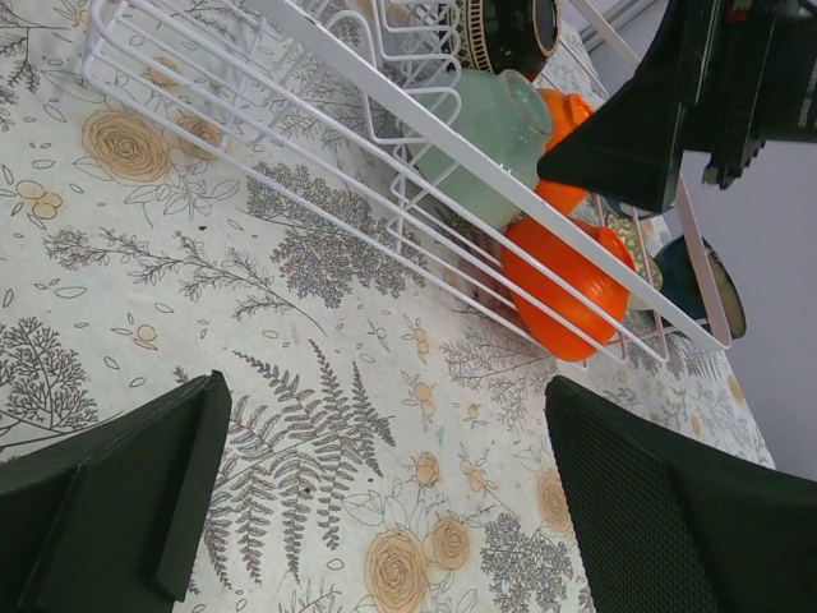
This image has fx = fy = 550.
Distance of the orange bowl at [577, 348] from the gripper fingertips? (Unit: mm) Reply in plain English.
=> The orange bowl at [577, 348] is 260 mm away.
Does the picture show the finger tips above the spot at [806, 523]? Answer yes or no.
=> Yes.
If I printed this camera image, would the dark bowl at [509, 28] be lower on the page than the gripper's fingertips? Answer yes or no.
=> No.
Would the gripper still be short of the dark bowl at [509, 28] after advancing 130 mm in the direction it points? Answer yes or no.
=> yes
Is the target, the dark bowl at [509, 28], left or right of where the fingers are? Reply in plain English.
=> The answer is right.
